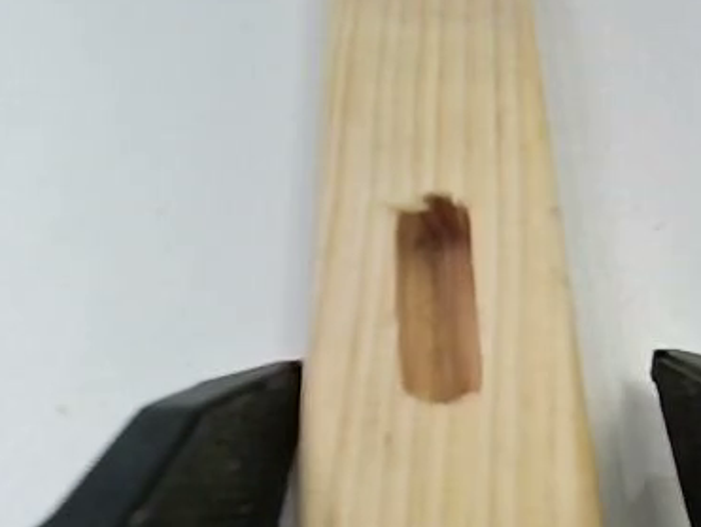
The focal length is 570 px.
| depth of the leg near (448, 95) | 0.108 metres |
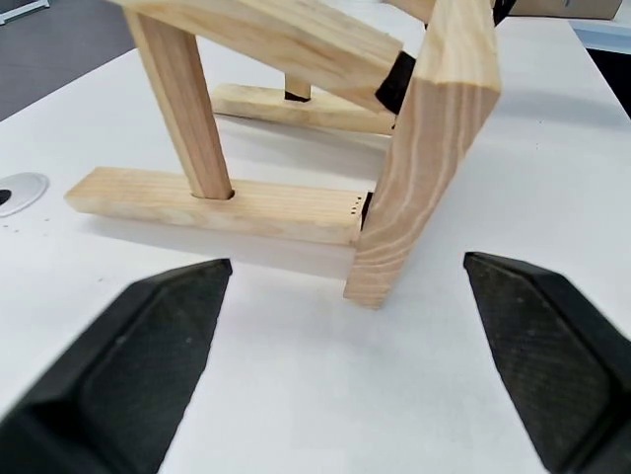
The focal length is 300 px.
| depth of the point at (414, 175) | 0.109 metres |
